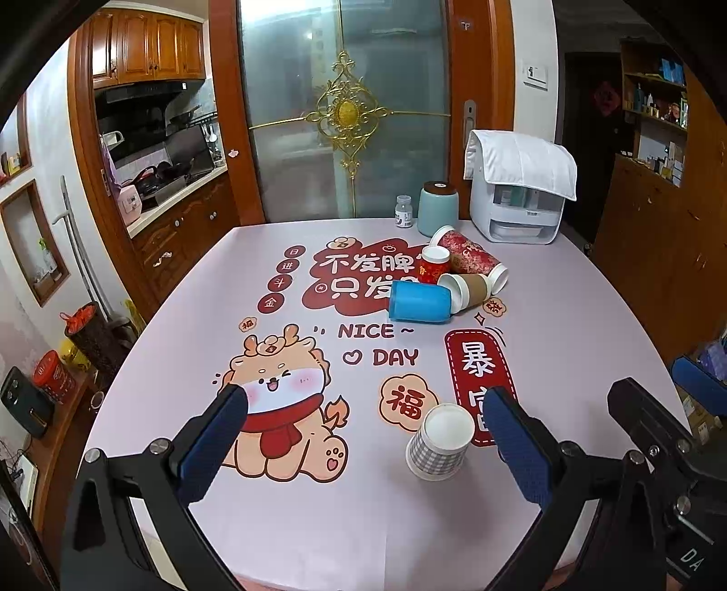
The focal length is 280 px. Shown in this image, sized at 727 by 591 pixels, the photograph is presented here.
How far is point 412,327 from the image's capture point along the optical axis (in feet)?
1.560

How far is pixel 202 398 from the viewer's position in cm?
37.6

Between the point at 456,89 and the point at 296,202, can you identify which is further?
the point at 296,202

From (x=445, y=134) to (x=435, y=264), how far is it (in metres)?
0.484

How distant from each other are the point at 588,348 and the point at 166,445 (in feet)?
1.956

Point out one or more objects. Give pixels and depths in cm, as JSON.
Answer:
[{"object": "brown lid", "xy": [439, 186], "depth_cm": 65.3}, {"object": "tiny white bottle", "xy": [403, 212], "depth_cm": 74.2}, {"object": "shiny blue cup", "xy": [420, 303], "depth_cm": 44.7}, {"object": "brown paper cup", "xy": [468, 289], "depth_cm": 45.6}, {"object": "long red patterned cup", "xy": [470, 257], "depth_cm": 52.1}, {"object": "small red cup", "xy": [434, 264], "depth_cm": 50.2}]

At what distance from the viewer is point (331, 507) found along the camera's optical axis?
0.261 m

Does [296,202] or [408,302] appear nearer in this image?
[408,302]

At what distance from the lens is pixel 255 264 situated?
66.6cm

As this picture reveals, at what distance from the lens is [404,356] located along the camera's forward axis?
1.401 feet

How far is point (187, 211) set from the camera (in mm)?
1518

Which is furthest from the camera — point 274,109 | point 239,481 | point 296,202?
point 296,202

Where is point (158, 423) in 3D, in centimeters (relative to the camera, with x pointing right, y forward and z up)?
(-32.6, 33.3, -18.5)

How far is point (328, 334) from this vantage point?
47.3cm

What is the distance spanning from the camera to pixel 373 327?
47.8 cm

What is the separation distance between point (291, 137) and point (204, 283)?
0.498 m

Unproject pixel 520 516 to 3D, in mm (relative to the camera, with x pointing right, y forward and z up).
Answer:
(190, 223, -248)

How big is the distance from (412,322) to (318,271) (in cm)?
25.4
